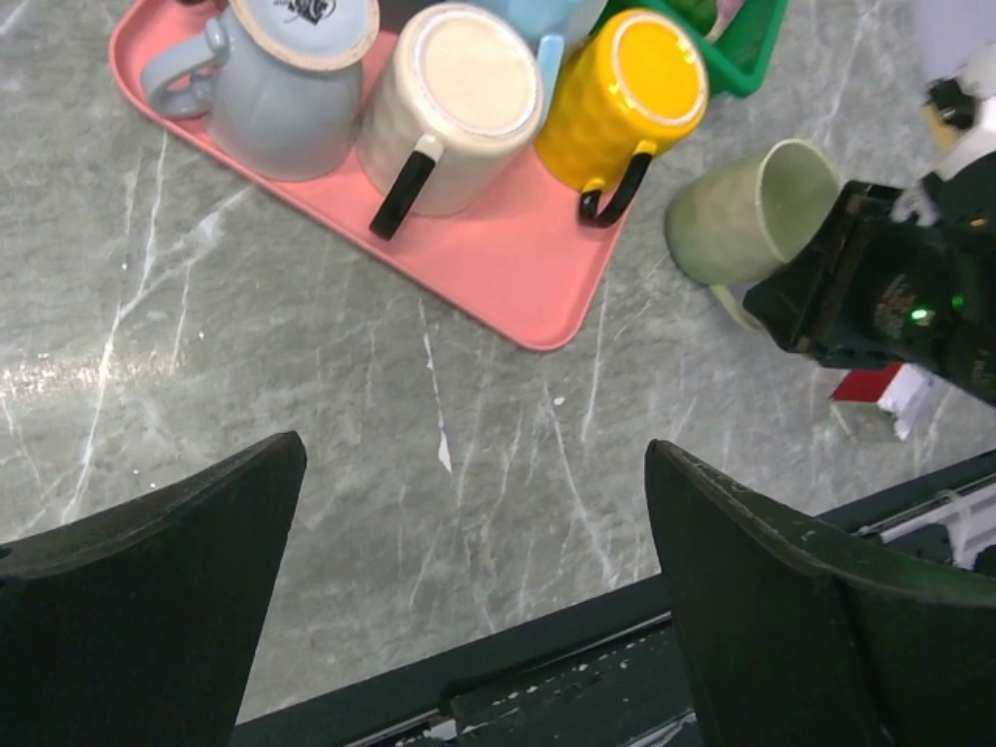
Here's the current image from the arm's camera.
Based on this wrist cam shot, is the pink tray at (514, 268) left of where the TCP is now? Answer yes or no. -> no
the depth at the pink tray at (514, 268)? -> 40.4 centimetres
